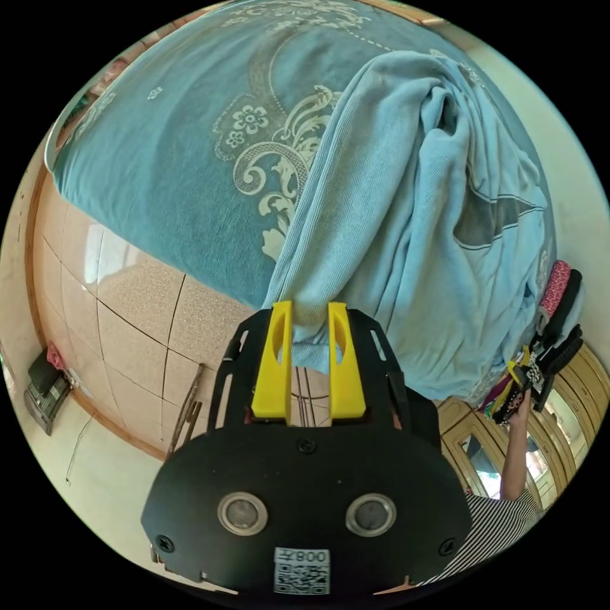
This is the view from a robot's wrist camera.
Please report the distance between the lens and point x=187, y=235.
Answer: The camera is 177 millimetres from point x=187, y=235.
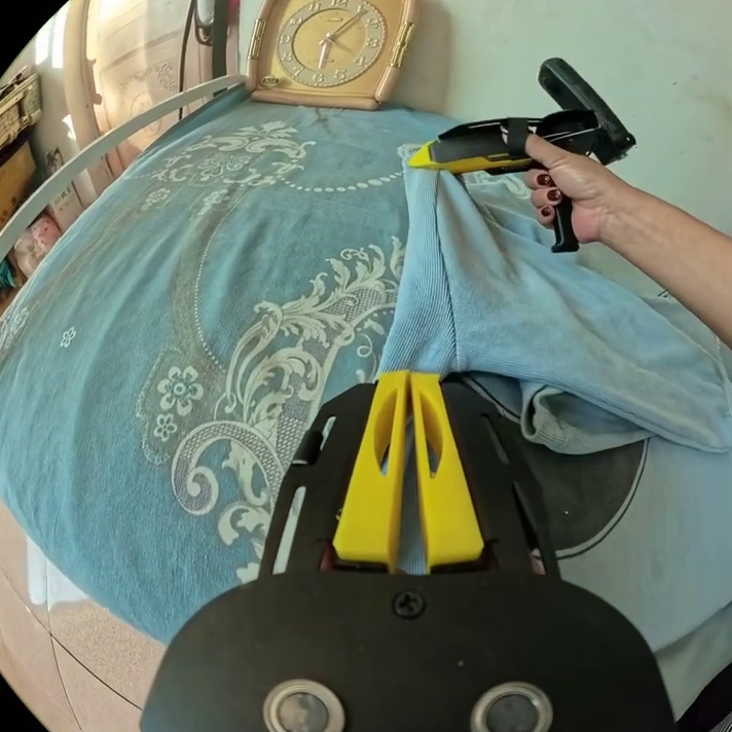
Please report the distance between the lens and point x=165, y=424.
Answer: The camera is 206 millimetres from point x=165, y=424.
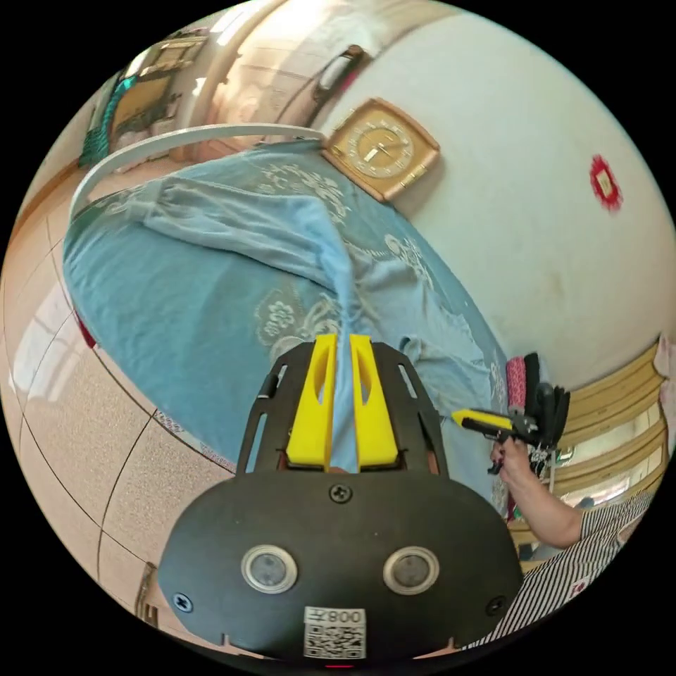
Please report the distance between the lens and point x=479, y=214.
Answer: The camera is 709 millimetres from point x=479, y=214.
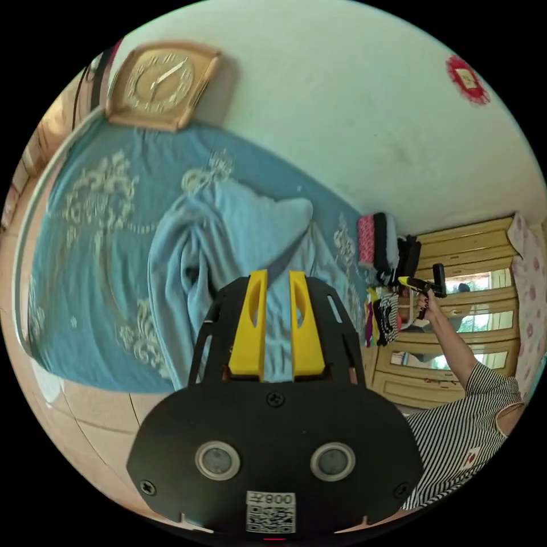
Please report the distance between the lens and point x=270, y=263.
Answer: The camera is 686 millimetres from point x=270, y=263.
